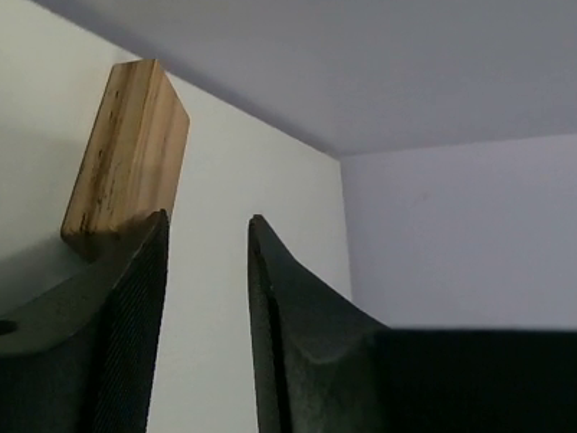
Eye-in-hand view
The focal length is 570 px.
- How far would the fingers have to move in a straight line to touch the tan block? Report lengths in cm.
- 2.7 cm.
